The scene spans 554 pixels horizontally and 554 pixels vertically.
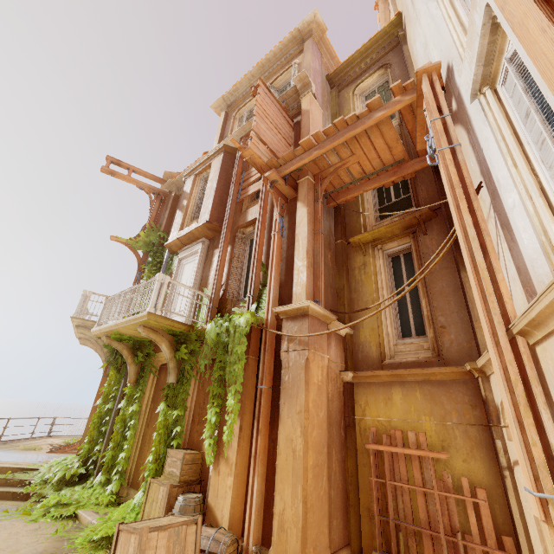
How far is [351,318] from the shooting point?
24.2ft

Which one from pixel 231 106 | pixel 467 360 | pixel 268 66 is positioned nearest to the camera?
pixel 467 360

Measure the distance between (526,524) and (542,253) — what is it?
3722 millimetres

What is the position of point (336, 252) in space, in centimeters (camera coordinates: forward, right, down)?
(825, 177, -73)

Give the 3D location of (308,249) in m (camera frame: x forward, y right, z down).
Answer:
(6.68, 0.76, -0.66)

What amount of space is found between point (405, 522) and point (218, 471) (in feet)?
11.6

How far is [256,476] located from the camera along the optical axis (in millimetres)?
5066

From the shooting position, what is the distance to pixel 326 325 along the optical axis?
6.22 m

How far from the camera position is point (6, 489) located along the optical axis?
25.1ft

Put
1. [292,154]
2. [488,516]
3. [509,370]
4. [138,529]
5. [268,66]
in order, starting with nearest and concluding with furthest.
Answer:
[509,370], [138,529], [488,516], [292,154], [268,66]

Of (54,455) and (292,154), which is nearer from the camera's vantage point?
(292,154)

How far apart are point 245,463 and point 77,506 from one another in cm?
483

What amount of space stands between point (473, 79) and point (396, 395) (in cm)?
558

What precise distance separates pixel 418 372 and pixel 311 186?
524cm

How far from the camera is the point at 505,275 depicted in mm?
3842

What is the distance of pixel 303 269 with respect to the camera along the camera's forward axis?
6422mm

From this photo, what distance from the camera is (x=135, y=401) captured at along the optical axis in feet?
27.9

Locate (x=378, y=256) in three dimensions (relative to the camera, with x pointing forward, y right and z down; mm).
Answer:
(7684, 2821, -564)

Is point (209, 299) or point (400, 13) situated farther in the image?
point (400, 13)

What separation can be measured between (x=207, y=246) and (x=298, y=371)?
6499 millimetres

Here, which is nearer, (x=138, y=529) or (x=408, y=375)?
(x=138, y=529)

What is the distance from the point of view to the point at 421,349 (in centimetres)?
611

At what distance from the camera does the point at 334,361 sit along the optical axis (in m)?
6.38
